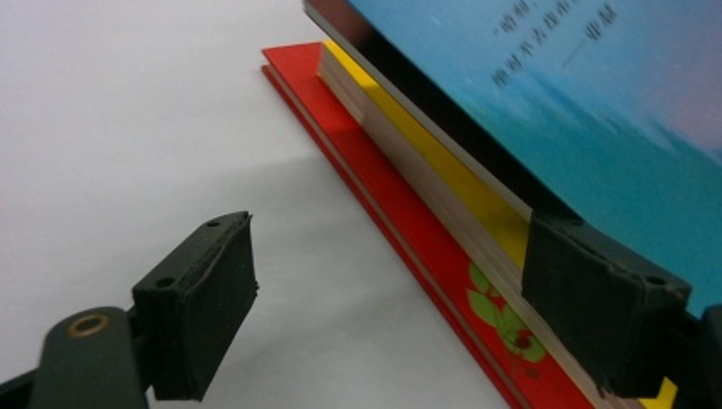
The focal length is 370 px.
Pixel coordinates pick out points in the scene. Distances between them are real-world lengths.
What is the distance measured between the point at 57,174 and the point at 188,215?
0.05 m

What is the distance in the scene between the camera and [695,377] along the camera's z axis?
2.24 inches

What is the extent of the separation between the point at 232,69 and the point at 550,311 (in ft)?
0.61

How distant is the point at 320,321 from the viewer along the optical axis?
0.417 ft

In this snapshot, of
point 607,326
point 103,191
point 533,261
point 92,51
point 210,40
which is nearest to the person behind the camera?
point 607,326

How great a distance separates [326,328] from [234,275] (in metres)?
0.06

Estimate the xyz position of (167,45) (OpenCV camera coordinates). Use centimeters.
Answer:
(-10.3, -8.5, 19.6)

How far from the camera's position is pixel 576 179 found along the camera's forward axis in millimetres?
98

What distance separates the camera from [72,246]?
123 millimetres

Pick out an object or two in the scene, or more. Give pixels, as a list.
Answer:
- blue cover [554, 77]

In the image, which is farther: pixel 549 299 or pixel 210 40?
pixel 210 40

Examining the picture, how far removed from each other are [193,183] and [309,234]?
5.1 cm

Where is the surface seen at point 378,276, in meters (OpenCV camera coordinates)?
(0.007, 0.028, 0.142)

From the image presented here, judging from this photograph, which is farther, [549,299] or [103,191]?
[103,191]

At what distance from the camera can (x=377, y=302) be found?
136 millimetres

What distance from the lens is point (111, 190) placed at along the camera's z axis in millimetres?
138

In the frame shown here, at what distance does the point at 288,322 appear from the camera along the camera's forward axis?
0.12 metres

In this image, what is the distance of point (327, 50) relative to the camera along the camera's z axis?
174mm
